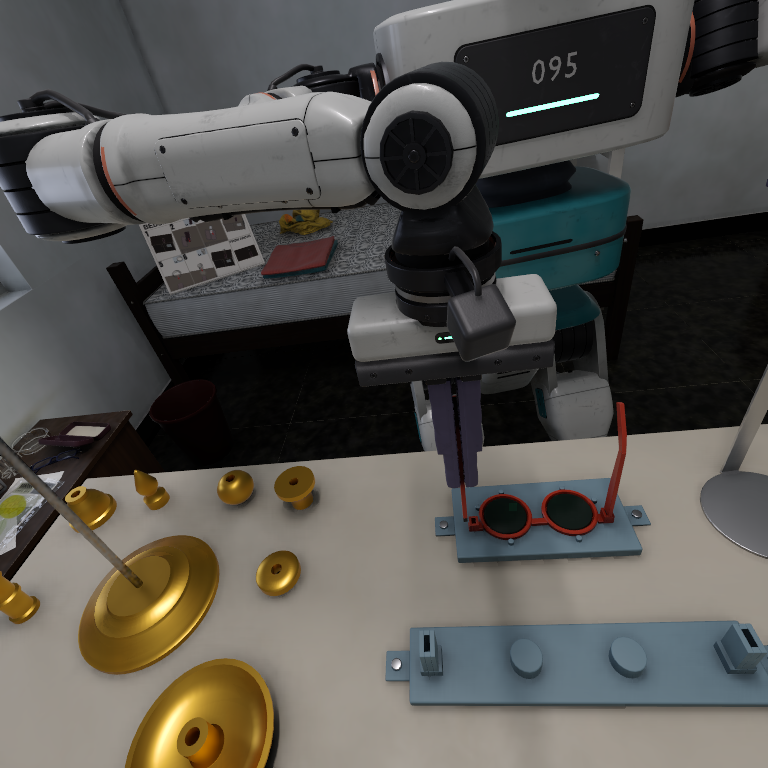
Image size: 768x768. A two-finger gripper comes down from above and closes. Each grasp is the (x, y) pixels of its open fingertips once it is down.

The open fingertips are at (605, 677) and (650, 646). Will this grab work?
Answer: Yes

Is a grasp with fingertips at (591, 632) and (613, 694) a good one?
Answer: No

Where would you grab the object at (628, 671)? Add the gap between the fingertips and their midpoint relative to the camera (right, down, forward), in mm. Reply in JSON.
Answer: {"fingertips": [[596, 639], [658, 682]], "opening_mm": 48, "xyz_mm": [198, 226, 356]}

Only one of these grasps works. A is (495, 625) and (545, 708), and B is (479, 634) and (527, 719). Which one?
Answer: A

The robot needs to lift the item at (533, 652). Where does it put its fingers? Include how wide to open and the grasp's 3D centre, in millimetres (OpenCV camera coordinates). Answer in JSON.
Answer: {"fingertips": [[497, 652], [555, 669]], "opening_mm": 47, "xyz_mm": [120, 234, 368]}

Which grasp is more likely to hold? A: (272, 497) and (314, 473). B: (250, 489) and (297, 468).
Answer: A

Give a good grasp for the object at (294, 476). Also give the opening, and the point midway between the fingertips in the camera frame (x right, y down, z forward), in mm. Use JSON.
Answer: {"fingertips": [[274, 509], [326, 483]], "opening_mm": 71, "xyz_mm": [-105, 143, 552]}

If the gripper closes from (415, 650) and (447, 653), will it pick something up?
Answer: Yes

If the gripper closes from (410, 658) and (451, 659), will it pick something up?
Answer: Yes

